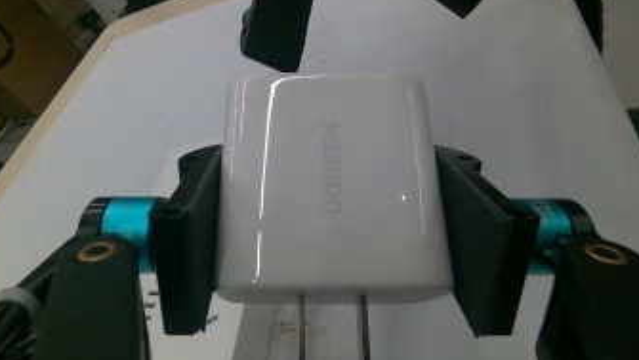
What is the depth value of the white UGREEN charger at 327,193? Answer: It's roughly 3.6 inches from the lens.
Does the spot at 441,218 fall at a range of less than 8 inches from the camera? Answer: Yep.
How far off is the white UGREEN charger at 327,193 from the spot at 596,164? Answer: Best guess: 6.6 inches.
How far into the scene is the spot at 638,180, counting from the camera? Answer: About 7.4 inches from the camera.
